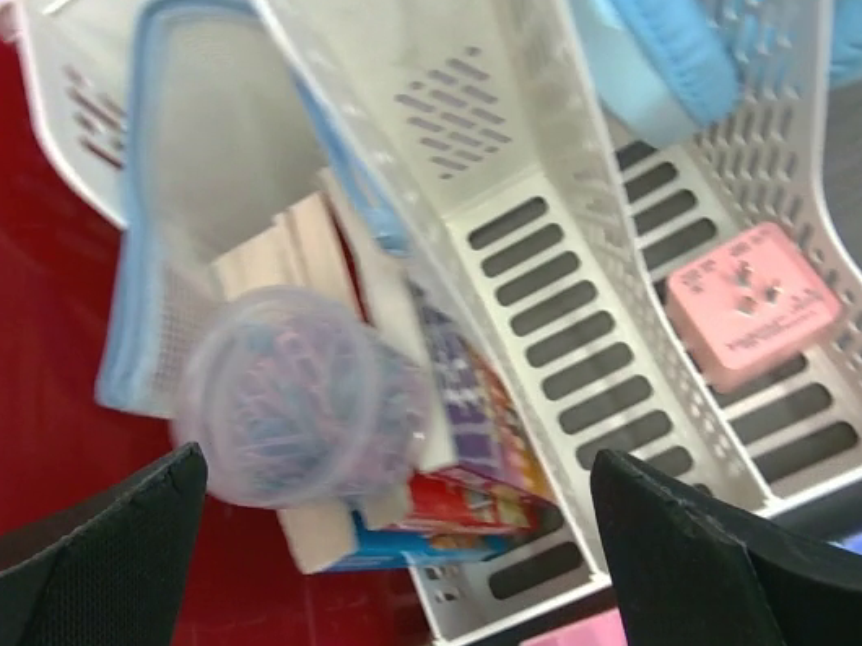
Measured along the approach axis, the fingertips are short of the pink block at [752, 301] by 14.7 cm.
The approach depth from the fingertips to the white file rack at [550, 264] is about 24.5 cm.
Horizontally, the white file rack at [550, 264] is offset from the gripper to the right.
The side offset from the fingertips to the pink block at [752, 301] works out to 16.7 cm to the right.
